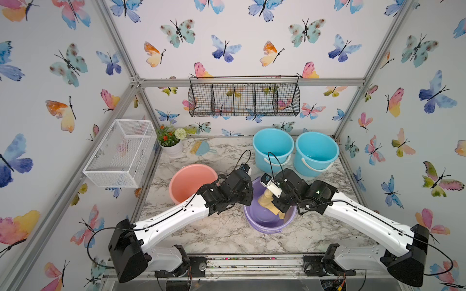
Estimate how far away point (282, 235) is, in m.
0.84
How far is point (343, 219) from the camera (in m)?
0.48
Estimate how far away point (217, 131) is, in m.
1.25
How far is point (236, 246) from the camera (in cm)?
81.0
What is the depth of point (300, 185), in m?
0.55
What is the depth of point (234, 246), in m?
0.81
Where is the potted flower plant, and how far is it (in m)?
(170, 140), 1.021 m
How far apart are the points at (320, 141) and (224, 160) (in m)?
0.55
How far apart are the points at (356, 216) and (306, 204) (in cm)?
12.0
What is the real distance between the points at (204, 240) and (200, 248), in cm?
3.6
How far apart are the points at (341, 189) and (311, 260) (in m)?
0.42
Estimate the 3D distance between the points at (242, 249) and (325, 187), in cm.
49.2
